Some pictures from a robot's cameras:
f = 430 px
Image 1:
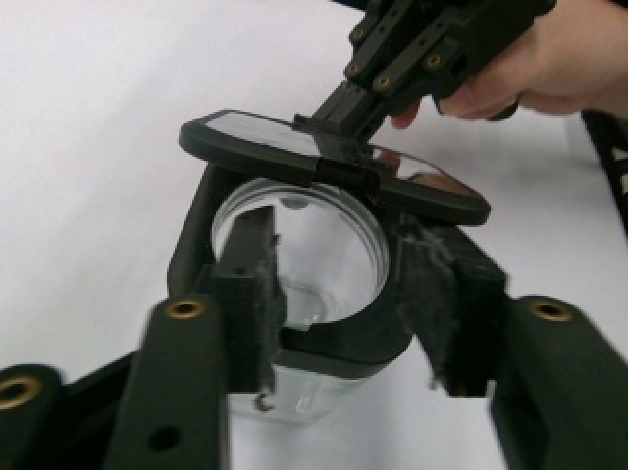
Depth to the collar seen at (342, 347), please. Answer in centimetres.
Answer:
11.7 cm
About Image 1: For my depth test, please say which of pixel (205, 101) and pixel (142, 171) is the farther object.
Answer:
Pixel (205, 101)
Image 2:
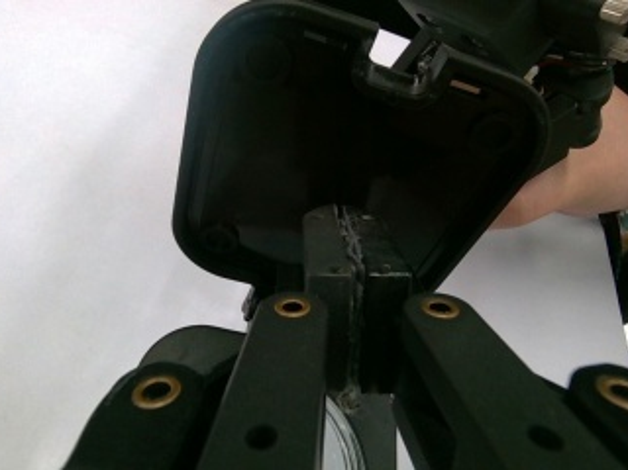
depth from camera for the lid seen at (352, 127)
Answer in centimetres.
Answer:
9.4 cm
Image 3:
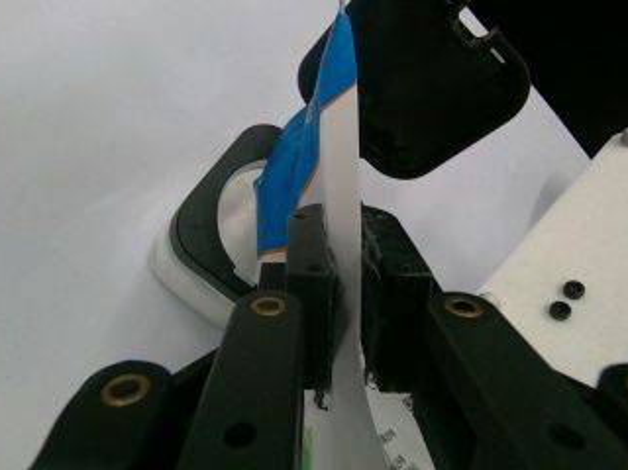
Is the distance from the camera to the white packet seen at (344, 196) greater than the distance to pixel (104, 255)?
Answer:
No
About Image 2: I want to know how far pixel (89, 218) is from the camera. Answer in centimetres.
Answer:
21.0 cm
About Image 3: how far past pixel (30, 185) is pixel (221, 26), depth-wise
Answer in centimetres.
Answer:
7.5 cm
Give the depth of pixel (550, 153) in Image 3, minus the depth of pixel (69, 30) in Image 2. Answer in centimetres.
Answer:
16.8 cm
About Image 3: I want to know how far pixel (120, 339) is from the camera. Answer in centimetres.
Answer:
21.3 cm
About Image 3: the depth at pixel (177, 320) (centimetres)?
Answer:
22.9 cm
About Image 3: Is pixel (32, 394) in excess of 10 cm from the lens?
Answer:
Yes
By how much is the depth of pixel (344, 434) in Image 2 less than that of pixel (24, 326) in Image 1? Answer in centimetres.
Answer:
7.4 cm
